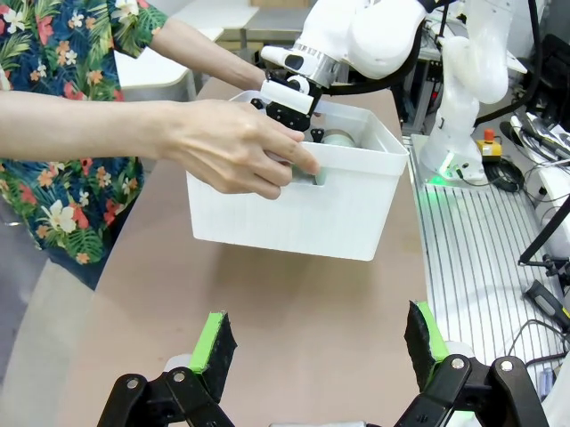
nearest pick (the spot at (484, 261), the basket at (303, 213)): the basket at (303, 213)
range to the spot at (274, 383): 43.9 cm
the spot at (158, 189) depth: 68.3 cm
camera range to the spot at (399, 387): 43.0 cm
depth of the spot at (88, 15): 41.9 cm
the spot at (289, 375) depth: 44.7 cm
